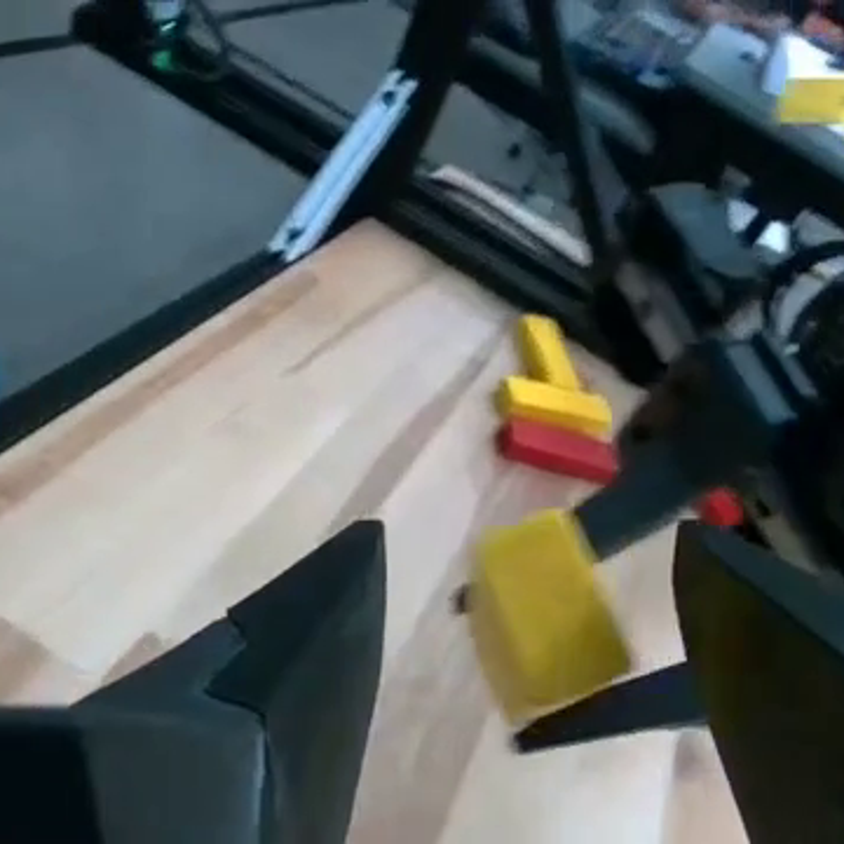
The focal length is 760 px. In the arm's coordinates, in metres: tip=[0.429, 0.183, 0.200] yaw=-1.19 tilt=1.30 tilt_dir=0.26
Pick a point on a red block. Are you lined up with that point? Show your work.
Red block: at (533, 444)
Spot straight below the gripper: below the picture
Gap right in the picture: about 0.113 m
Gap up in the picture: about 0.279 m
Picture right, in the arm's axes = (cos(yaw), sin(yaw)) = (cos(-1.19), sin(-1.19)) = (0.372, -0.928)
Picture up, in the arm's axes = (-sin(yaw), cos(yaw)) = (0.928, 0.372)
Move = gap right * picture right + gap up * picture up = 0.113 * (0.372, -0.928) + 0.279 * (0.928, 0.372) = (0.301, -0.001) m
Goal = tip + move = (0.429, 0.183) + (0.301, -0.001) = (0.730, 0.182) m
Distance to move = sqrt(0.301^2 + (-0.001)^2) = 0.301 m
Lined up (within 0.02 m)? 0.301 >= 0.02, so no
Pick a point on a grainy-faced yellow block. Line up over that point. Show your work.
Grainy-faced yellow block: at (540, 336)
Spot straight below the gripper: below the picture
Gap right in the picture: about 0.124 m
Gap up in the picture: about 0.396 m
Picture right, in the arm's axes = (cos(yaw), sin(yaw)) = (cos(-1.19), sin(-1.19)) = (0.372, -0.928)
Picture up, in the arm's axes = (-sin(yaw), cos(yaw)) = (0.928, 0.372)
Move = gap right * picture right + gap up * picture up = 0.124 * (0.372, -0.928) + 0.396 * (0.928, 0.372) = (0.414, 0.032) m
Goal = tip + move = (0.429, 0.183) + (0.414, 0.032) = (0.843, 0.215) m
Distance to move = sqrt(0.414^2 + 0.032^2) = 0.415 m
Lined up before the move (within 0.02 m)? 0.415 >= 0.02, so no
